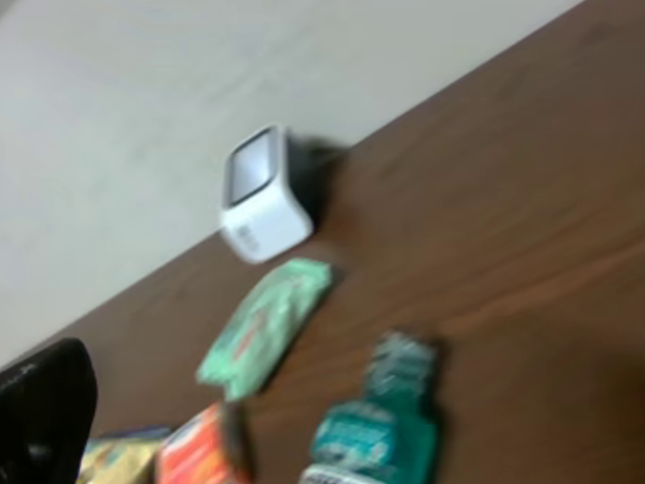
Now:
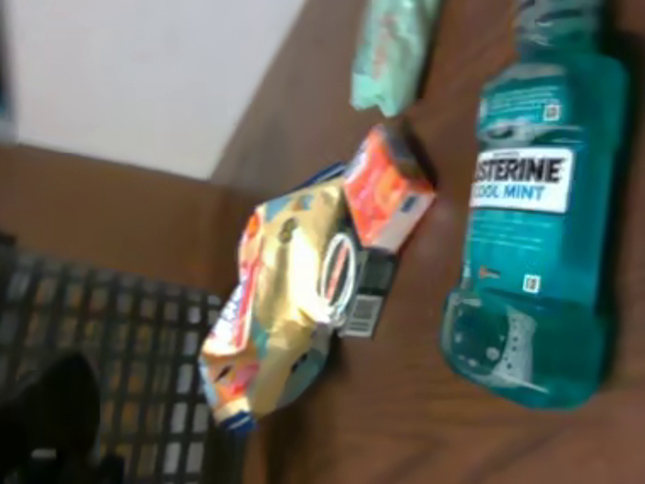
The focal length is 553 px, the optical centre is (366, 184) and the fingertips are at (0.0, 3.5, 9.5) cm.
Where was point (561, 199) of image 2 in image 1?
out of view
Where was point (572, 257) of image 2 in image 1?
out of view
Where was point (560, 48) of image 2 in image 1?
[394, 400]
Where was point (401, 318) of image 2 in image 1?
out of view
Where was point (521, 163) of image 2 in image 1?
out of view
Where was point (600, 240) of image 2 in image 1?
out of view
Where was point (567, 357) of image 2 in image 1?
out of view
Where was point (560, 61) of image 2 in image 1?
[392, 410]
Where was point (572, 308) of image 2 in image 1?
out of view
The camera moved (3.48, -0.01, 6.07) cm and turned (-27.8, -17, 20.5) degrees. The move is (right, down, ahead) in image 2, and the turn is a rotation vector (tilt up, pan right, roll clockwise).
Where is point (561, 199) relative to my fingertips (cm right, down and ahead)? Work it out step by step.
Same point in image 1: out of view, so can't triangulate
Depth by eye ≈ 19.9 cm
Right of the camera = (x - centre x) * depth / focal length = (561 - 366) * 19.9 / 553 = 7.0 cm
Down from the camera = (y - centre y) * depth / focal length = (199 - 184) * 19.9 / 553 = 0.5 cm
Offset = (right, down, depth) - fingertips = (7.0, 0.5, 19.9) - (0.0, 3.5, 9.5) = (7.0, -3.0, 10.4) cm
Between the fingers? no
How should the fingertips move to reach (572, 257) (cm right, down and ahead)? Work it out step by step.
Same point in image 1: out of view, so can't triangulate
Depth by eye ≈ 19.7 cm
Right of the camera = (x - centre x) * depth / focal length = (572 - 366) * 19.7 / 553 = 7.3 cm
Down from the camera = (y - centre y) * depth / focal length = (257 - 184) * 19.7 / 553 = 2.6 cm
Offset = (right, down, depth) - fingertips = (7.3, 2.6, 19.7) - (0.0, 3.5, 9.5) = (7.3, -0.9, 10.2) cm
Between the fingers? no
